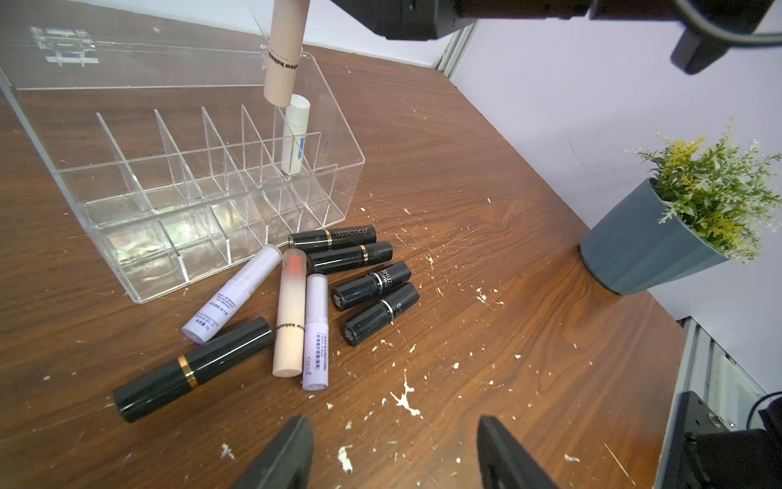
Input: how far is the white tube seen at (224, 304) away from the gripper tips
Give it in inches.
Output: 5.7
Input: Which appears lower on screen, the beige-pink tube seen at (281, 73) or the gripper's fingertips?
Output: the gripper's fingertips
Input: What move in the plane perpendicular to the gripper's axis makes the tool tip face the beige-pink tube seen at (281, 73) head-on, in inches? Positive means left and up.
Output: 3.0, 4.4
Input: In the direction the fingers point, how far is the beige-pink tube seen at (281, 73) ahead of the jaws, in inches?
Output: 6.3
